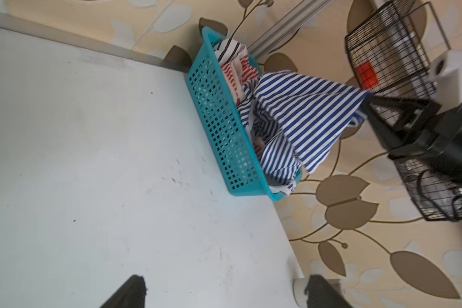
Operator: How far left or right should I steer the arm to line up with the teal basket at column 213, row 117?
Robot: Left by 1.0 inches.
